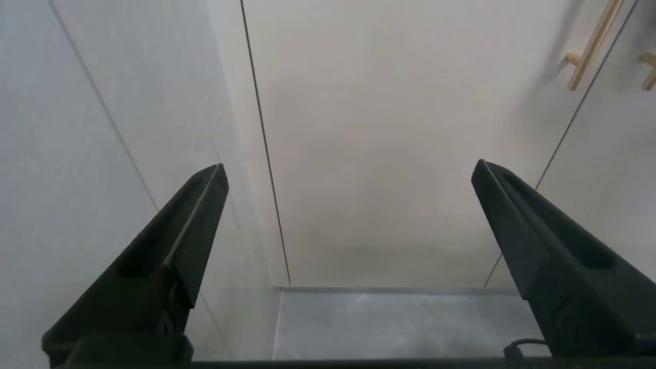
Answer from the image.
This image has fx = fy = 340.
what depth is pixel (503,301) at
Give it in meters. It's about 0.789 meters away.
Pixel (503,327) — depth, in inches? Roughly 29.5 inches from the viewpoint.
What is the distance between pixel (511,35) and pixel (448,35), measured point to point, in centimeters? Looks like 8.3 centimeters.
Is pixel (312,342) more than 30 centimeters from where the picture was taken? Yes
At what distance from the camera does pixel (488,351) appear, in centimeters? Depth: 71.8 centimeters.
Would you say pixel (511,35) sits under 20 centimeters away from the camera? No
